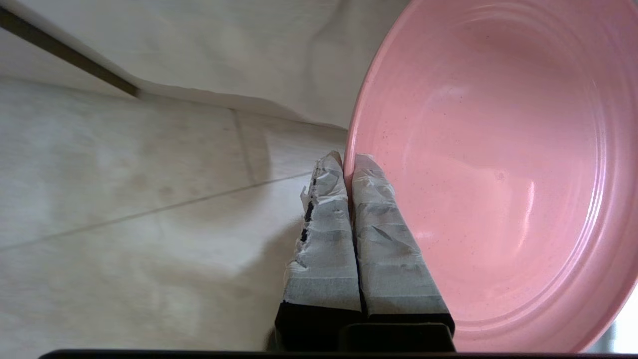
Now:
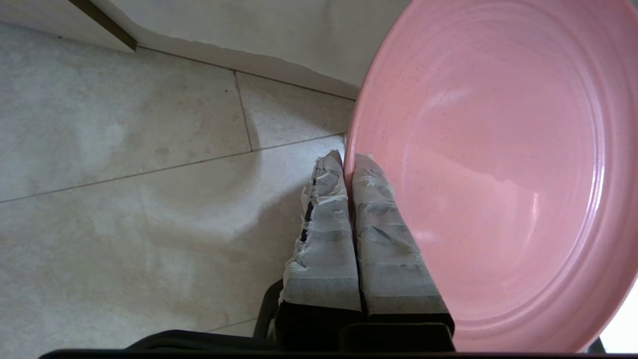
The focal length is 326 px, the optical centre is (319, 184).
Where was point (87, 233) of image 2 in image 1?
[95, 274]
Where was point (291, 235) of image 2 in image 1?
hidden
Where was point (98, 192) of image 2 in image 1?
[105, 233]
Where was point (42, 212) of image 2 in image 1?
[51, 255]
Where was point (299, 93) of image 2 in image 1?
[298, 127]
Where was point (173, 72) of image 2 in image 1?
[174, 114]
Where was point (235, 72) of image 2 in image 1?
[235, 110]
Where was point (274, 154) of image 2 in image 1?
[276, 188]
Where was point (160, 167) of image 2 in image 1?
[164, 206]
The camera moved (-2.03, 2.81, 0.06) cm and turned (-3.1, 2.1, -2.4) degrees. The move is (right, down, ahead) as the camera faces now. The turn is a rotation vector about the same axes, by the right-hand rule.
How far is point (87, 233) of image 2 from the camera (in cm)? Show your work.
Match in image 1: (95, 274)
Lens distortion: small
Corrected for the turn = (95, 274) rotated by (3.1, -2.1, 2.4) degrees = (77, 248)
Shift in y = 248 − 233 = 15 px
Pixels from centre = 248 − 184 = 64 px
Depth = (focal length × move down − pixels from centre × move ahead) / shift = (326 × 2.81 − 64 × 0.06) / 15 = (916.06 − 3.84) / 15 = 912.22 / 15 = 60.8 cm
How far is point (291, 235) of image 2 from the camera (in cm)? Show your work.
Match in image 1: hidden, so can't triangulate
Depth by eye ≈ 65.9 cm
